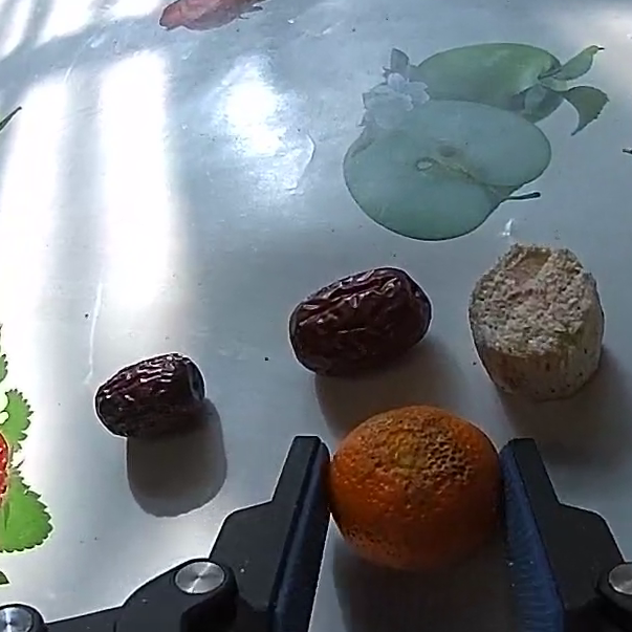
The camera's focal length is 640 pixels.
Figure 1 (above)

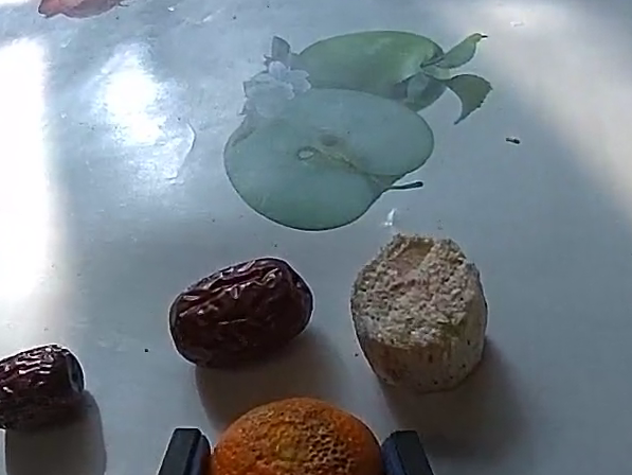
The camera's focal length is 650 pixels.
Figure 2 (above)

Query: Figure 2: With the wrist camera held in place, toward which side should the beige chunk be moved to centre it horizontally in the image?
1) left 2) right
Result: 1) left
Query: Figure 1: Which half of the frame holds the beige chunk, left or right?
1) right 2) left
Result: 1) right
